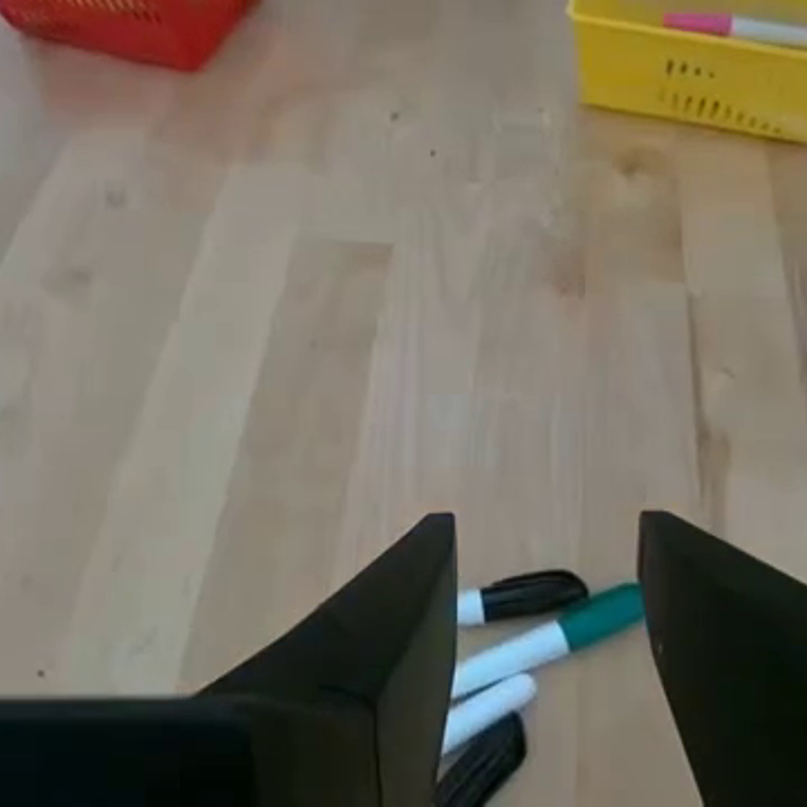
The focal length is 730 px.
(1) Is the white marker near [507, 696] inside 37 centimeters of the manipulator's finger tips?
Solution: yes
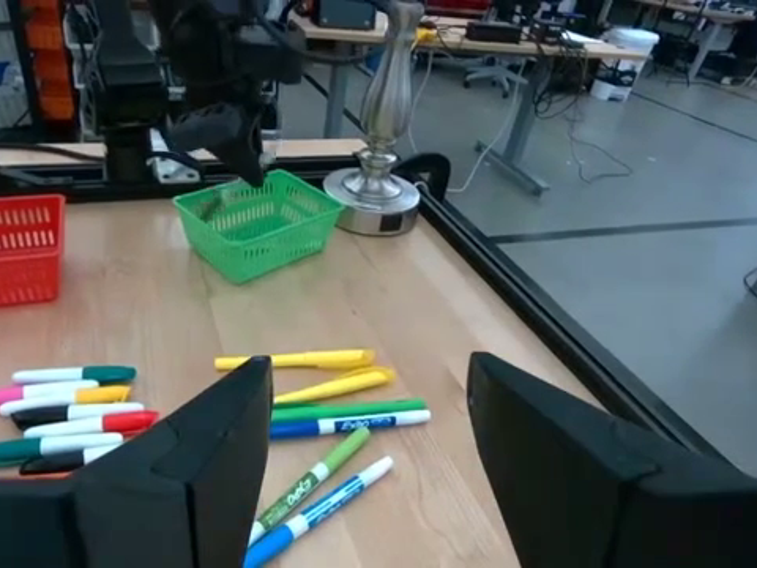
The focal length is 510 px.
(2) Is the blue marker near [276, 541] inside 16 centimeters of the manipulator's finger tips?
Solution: no
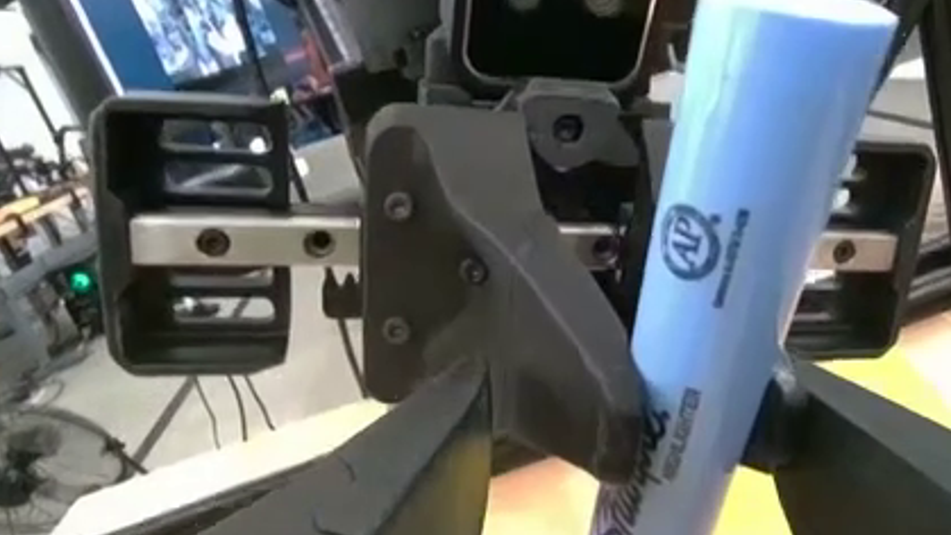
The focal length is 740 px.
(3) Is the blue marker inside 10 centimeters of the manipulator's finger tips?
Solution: yes
